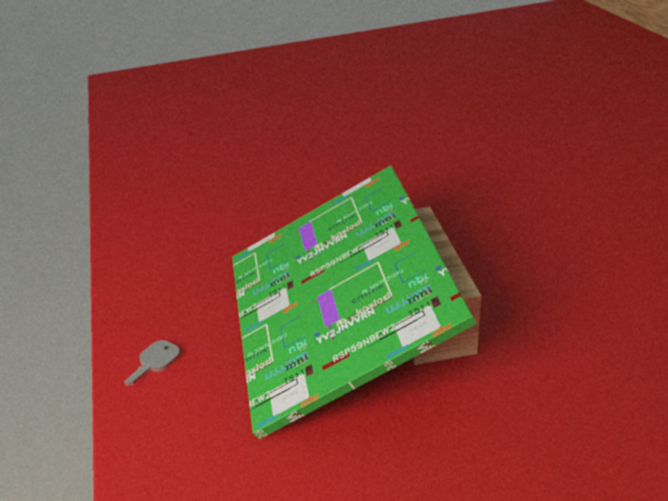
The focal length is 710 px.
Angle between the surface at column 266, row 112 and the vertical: 90°
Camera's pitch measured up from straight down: 55°
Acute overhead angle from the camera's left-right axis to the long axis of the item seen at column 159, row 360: 55°
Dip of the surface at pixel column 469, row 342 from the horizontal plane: 90°
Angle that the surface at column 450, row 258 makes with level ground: 0°
